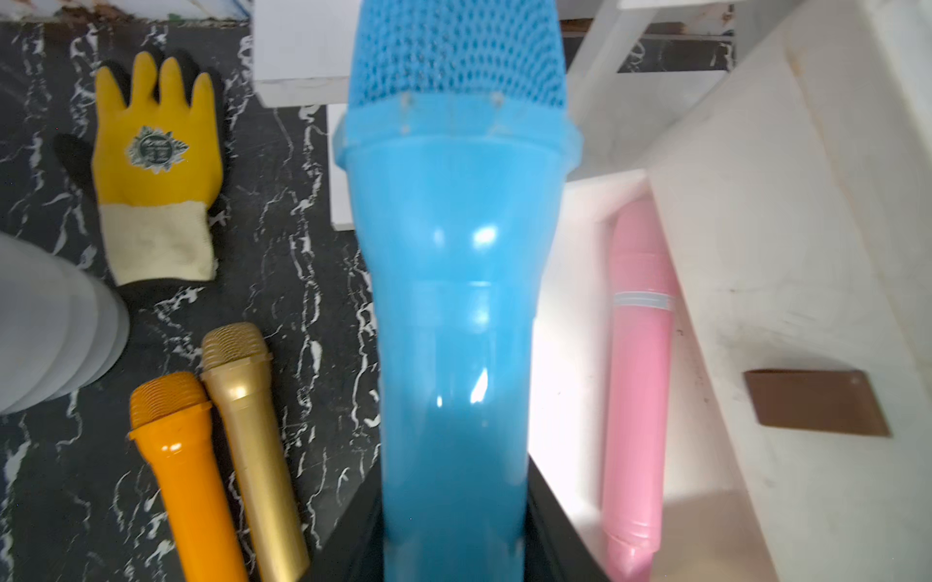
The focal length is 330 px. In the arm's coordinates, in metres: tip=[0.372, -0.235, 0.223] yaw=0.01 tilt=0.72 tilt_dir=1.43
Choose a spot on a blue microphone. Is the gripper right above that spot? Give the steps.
Blue microphone: at (455, 301)
Going straight down, the gripper lands at: (456, 468)
Gap right in the picture ≈ -0.006 m
Gap up in the picture ≈ 0.038 m
Picture right, in the arm's axes = (cos(yaw), sin(yaw)) = (cos(0.01), sin(0.01)) = (1.000, 0.010)
Picture up, in the arm's axes = (-sin(yaw), cos(yaw)) = (-0.010, 1.000)
Move = gap right * picture right + gap up * picture up = -0.006 * (1.000, 0.010) + 0.038 * (-0.010, 1.000) = (-0.006, 0.038) m
Target = tip + move = (0.372, -0.235) + (-0.006, 0.038) = (0.366, -0.197) m
Distance to move = sqrt((-0.006)^2 + 0.038^2) = 0.038 m
Lined up (within 0.02 m)? 0.038 >= 0.02, so no
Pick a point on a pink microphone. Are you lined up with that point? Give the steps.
Pink microphone: at (638, 377)
Going straight down, the gripper lands at: (456, 468)
Gap right in the picture ≈ 0.126 m
Gap up in the picture ≈ 0.022 m
Picture right, in the arm's axes = (cos(yaw), sin(yaw)) = (cos(0.01), sin(0.01)) = (1.000, 0.010)
Picture up, in the arm's axes = (-sin(yaw), cos(yaw)) = (-0.010, 1.000)
Move = gap right * picture right + gap up * picture up = 0.126 * (1.000, 0.010) + 0.022 * (-0.010, 1.000) = (0.126, 0.023) m
Target = tip + move = (0.372, -0.235) + (0.126, 0.023) = (0.498, -0.212) m
Distance to move = sqrt(0.126^2 + 0.023^2) = 0.128 m
Lined up (within 0.02 m)? 0.128 >= 0.02, so no
